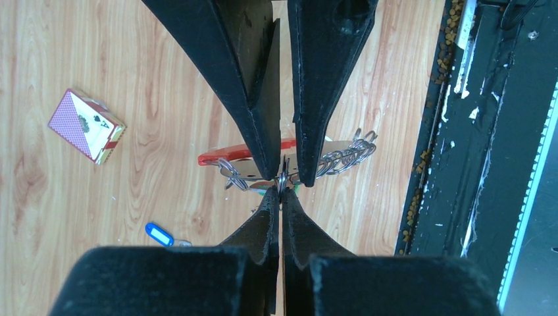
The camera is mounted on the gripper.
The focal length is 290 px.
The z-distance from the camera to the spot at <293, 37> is 7.2 centimetres.
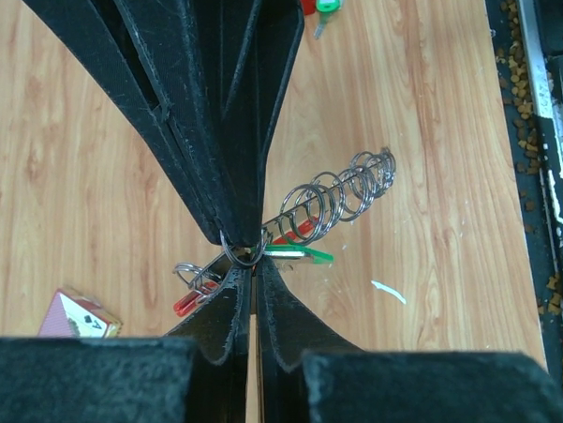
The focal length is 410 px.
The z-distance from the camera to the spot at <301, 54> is 43.1 centimetres.
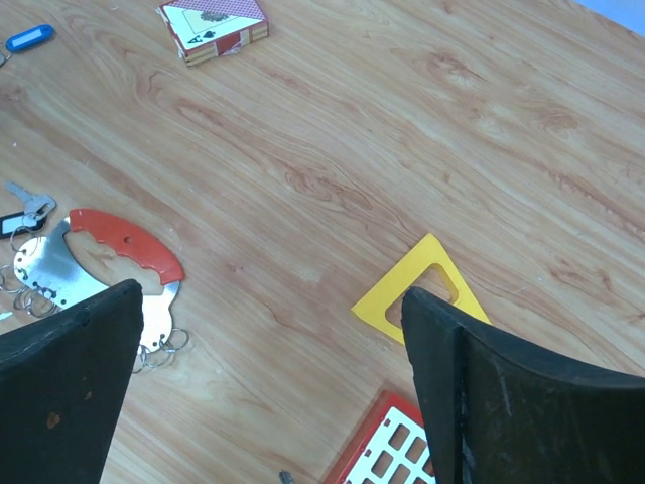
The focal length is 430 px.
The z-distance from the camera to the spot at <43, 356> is 8.5 centimetres.
